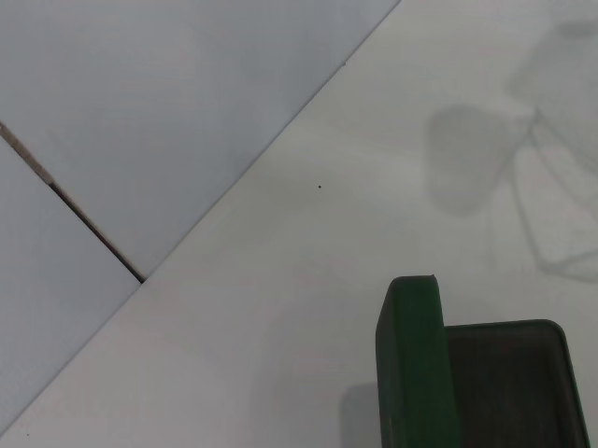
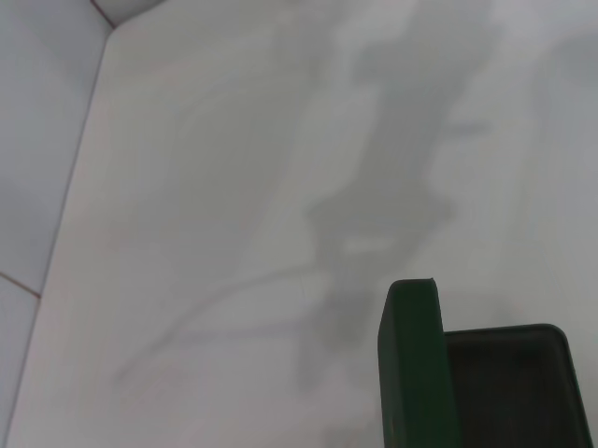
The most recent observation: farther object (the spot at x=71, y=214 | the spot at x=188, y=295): The spot at x=71, y=214
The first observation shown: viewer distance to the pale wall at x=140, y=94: 363 mm
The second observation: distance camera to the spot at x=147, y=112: 582 mm
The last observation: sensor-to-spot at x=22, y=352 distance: 464 mm
